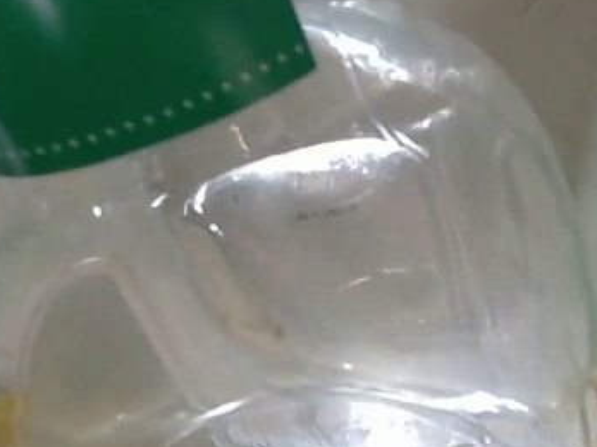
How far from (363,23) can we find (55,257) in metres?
0.056

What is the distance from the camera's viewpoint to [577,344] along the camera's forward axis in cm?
12.4

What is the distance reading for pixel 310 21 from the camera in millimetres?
85

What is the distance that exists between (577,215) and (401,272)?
31mm

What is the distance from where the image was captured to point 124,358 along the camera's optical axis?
10.0 cm

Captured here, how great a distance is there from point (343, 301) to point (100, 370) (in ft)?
0.120

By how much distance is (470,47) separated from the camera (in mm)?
87

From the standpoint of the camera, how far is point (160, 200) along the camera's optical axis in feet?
0.326

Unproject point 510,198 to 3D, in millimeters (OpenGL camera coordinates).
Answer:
(33, 4, -103)

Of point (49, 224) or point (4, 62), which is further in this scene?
point (49, 224)

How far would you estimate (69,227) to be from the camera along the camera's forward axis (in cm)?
10.2

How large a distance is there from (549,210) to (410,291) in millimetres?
26

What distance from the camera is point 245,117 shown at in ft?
0.305

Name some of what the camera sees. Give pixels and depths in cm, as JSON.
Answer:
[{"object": "green-labelled bottle", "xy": [310, 274], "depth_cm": 10.6}]

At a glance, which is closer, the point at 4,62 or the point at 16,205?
the point at 4,62

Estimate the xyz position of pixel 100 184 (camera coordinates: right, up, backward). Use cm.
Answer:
(-2.8, 0.6, -9.8)

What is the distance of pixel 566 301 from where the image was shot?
0.118 m
